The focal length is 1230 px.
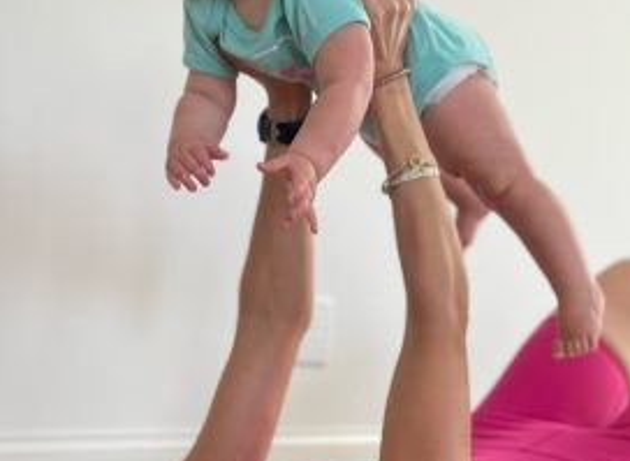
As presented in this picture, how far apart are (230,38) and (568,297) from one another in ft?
1.77

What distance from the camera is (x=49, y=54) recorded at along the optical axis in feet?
7.79

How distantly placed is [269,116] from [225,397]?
1.20 ft

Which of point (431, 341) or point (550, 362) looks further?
point (550, 362)

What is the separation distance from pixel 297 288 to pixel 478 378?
146 centimetres

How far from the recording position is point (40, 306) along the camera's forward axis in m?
2.36

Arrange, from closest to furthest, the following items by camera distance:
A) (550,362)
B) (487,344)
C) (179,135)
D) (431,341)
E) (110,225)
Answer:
(431,341)
(179,135)
(550,362)
(110,225)
(487,344)

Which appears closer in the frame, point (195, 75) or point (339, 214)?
point (195, 75)

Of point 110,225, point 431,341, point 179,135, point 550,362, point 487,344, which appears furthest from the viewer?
point 487,344

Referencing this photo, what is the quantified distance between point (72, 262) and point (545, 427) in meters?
1.07

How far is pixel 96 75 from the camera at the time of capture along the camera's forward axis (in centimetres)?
243

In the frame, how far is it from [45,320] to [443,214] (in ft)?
4.13

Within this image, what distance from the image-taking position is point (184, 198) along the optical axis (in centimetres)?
255

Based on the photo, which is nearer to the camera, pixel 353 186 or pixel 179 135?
pixel 179 135

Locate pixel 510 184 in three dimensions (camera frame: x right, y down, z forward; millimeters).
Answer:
(252, -60, 1580)

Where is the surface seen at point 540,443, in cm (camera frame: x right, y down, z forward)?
(30, 28, 163)

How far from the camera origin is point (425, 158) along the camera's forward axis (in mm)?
1326

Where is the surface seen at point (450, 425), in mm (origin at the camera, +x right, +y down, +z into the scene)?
(131, 188, 1189)

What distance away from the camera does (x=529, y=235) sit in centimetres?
161

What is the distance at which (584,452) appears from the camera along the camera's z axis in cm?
157

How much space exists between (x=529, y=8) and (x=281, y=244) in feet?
5.64

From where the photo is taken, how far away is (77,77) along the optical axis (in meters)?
2.41

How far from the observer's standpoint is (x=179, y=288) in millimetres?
2530
